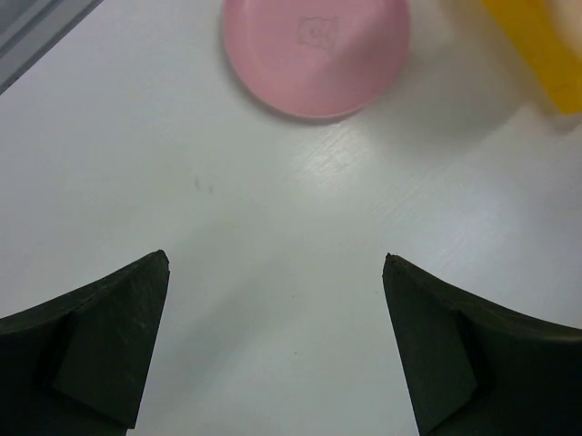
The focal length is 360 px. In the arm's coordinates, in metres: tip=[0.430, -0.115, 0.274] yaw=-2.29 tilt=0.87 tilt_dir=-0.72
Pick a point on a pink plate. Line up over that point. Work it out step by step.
Pink plate: at (316, 53)
Spot straight below the gripper: (286, 235)
Error right in the image ≈ 0.034 m
Error up in the image ≈ 0.203 m
Image right, in the arm's axes = (cos(yaw), sin(yaw)) = (cos(-2.29), sin(-2.29)) = (-0.659, -0.752)
Image up, in the arm's axes = (-sin(yaw), cos(yaw)) = (0.752, -0.659)
Move = error right * image right + error up * image up = 0.034 * (-0.659, -0.752) + 0.203 * (0.752, -0.659) = (0.130, -0.159) m
Goal = tip + move = (0.430, -0.115) + (0.130, -0.159) = (0.560, -0.274) m
Distance to move = sqrt(0.130^2 + (-0.159)^2) = 0.205 m
Lined up before the move (within 0.02 m)? 0.205 >= 0.02, so no
